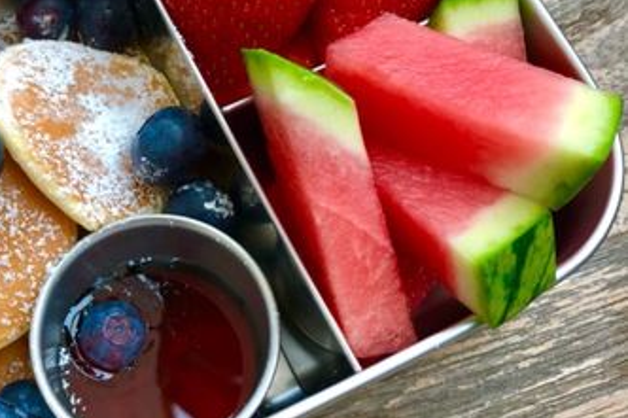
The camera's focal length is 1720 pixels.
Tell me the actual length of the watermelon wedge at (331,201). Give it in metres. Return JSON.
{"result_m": 0.061}
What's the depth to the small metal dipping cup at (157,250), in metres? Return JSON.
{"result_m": 0.343}
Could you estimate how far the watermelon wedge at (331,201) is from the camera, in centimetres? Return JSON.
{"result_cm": 32.5}
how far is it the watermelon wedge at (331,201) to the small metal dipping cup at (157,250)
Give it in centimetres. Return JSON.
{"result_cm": 3.9}
